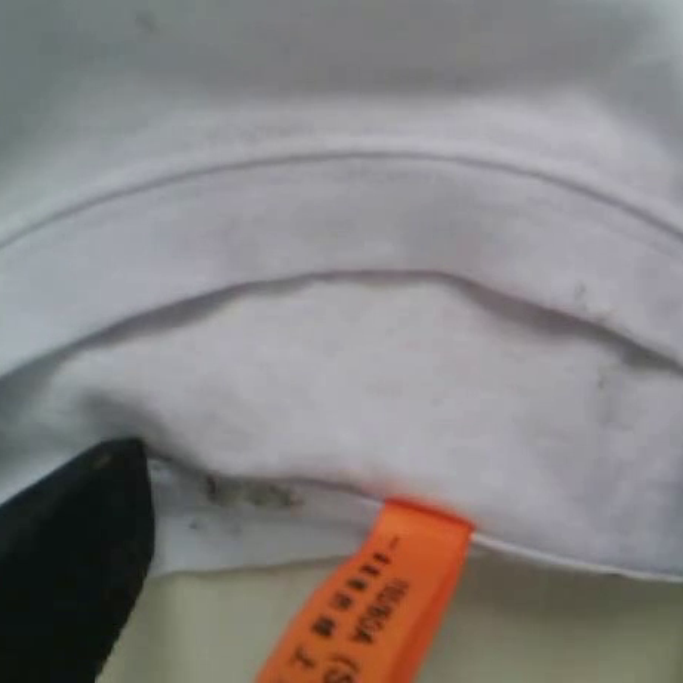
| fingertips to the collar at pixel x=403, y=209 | Left by 1 centimeter; up by 5 centimeters; forward by 1 centimeter. |
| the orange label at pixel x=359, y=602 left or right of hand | Left. |
